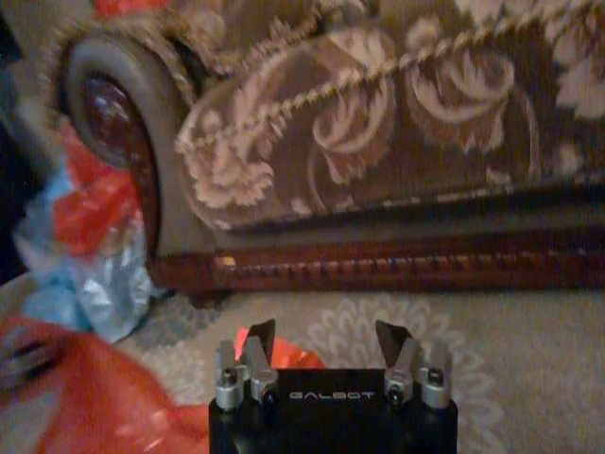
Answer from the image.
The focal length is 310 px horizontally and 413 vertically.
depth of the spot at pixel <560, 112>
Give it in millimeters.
389 millimeters
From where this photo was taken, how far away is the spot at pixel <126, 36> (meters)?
0.652 meters
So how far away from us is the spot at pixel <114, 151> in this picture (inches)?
29.8 inches
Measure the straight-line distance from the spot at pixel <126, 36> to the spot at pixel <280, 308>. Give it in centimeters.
60.4 centimeters
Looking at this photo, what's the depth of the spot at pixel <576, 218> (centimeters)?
51.7 centimeters
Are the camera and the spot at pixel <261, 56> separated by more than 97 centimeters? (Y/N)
N
